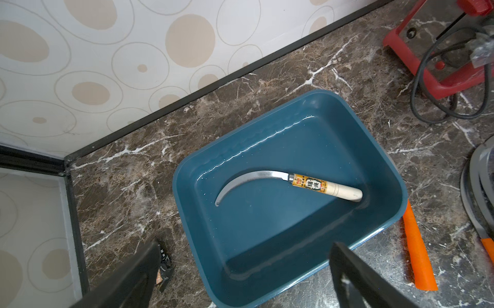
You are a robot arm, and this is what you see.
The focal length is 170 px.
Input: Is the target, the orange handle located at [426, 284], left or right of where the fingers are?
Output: Right for the orange handle located at [426, 284].
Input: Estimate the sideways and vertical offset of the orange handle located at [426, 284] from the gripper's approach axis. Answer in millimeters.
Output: You'd move 299 millimeters to the right and 220 millimeters down.
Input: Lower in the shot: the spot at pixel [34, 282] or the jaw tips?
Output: The spot at pixel [34, 282] is lower in the shot.
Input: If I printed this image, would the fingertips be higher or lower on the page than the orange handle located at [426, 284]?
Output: The fingertips are higher in the image.
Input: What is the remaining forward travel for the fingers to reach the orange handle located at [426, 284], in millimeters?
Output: Approximately 100 millimeters.
